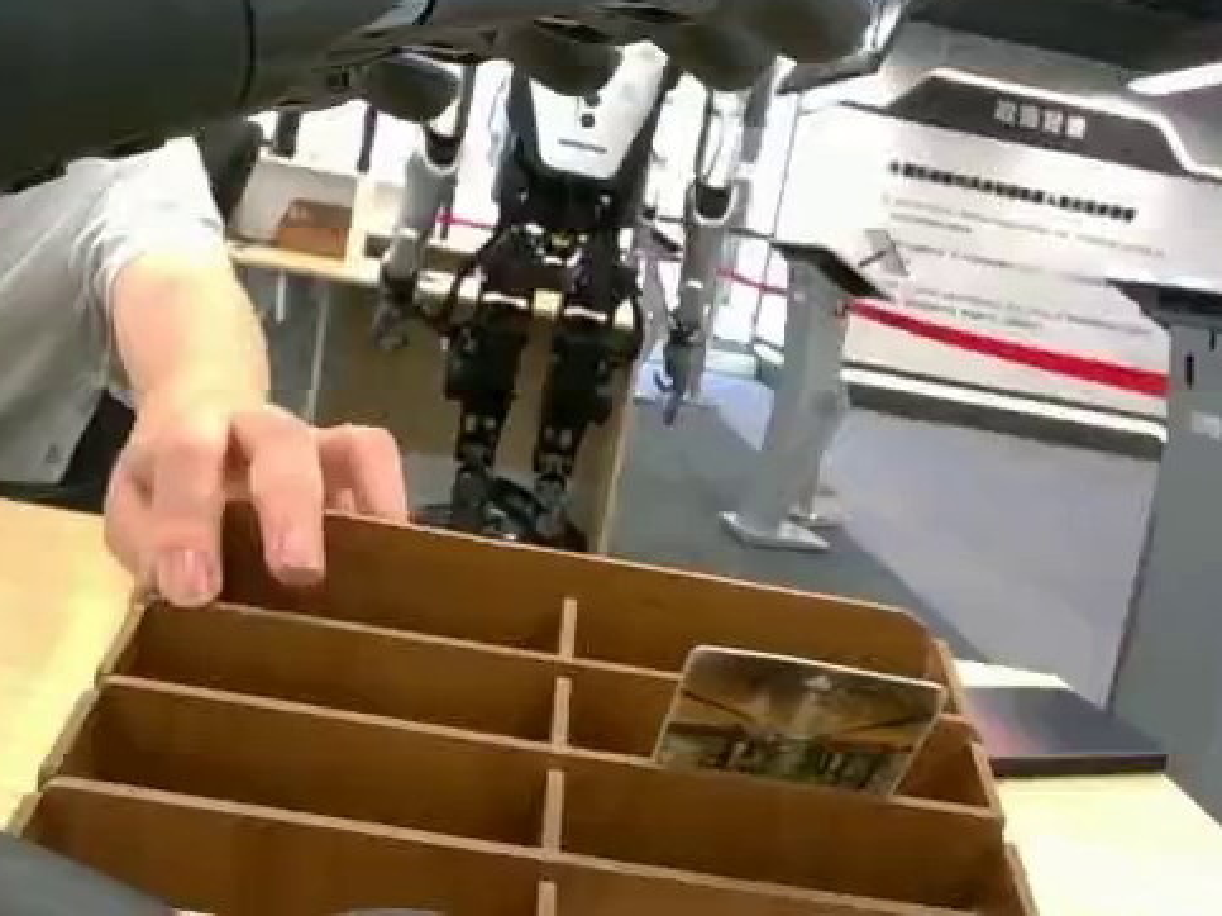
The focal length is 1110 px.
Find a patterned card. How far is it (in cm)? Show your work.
Location: (798, 719)
Edge pixels: (670, 703), (926, 737)
Span in the image = √((926 − 670)² + (737 − 703)²) = 258 px
Real span ≈ 5.6 cm
Distance = focal length × real span ÷ span in the image = 1110 × 5.6 ÷ 258 = 24.1 cm
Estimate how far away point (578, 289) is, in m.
2.16
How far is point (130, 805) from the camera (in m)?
0.20
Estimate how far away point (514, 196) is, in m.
2.17
